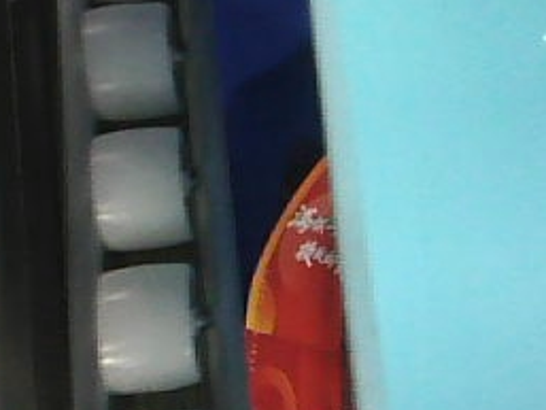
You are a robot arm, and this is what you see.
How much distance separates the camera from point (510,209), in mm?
approx. 256 millimetres
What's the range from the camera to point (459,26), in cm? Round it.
approx. 27 centimetres
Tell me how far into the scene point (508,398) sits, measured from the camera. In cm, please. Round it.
approx. 25 centimetres
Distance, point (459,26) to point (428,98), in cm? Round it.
approx. 2 centimetres
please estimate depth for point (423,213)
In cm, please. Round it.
approx. 26 centimetres
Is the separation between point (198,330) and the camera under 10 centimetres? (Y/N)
N
